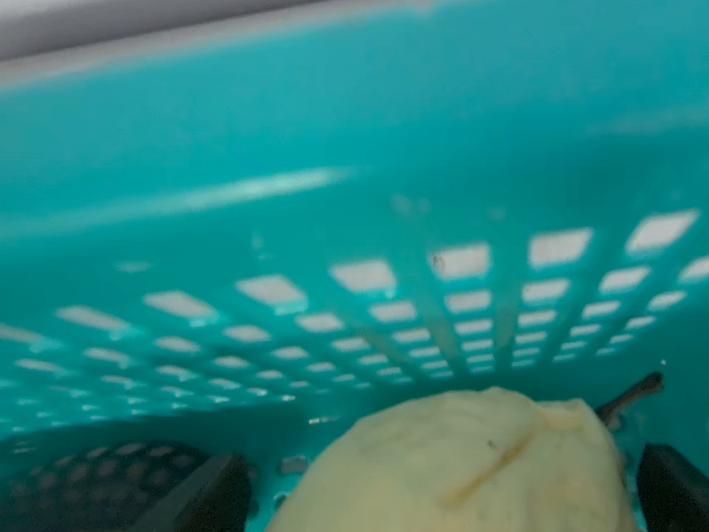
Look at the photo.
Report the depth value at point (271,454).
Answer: roughly 5.3 inches
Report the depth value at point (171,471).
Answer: roughly 4.9 inches
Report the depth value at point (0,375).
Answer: roughly 3.6 inches
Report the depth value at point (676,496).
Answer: roughly 2.9 inches
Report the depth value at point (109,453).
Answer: roughly 4.9 inches
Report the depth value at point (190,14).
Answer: roughly 7.2 inches
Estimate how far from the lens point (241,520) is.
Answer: roughly 4.2 inches
